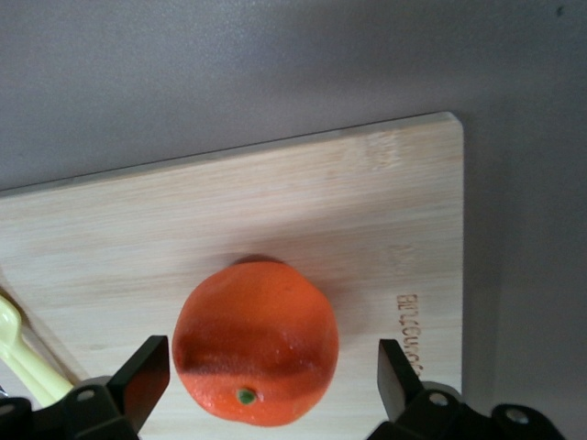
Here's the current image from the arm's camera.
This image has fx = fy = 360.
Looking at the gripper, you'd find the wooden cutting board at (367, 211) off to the right in this shot.
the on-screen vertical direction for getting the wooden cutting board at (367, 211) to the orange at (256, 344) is down
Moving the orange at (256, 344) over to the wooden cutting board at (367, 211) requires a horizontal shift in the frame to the right.
